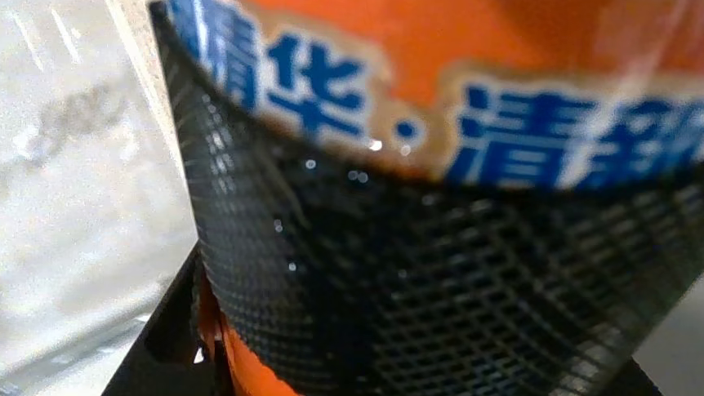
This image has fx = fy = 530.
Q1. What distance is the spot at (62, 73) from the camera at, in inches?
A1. About 17.0in.

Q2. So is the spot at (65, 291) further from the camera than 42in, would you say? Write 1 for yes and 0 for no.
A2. 0

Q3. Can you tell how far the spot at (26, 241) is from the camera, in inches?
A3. Somewhere near 16.9in.

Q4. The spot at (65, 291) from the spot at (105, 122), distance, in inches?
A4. I get 6.0in.

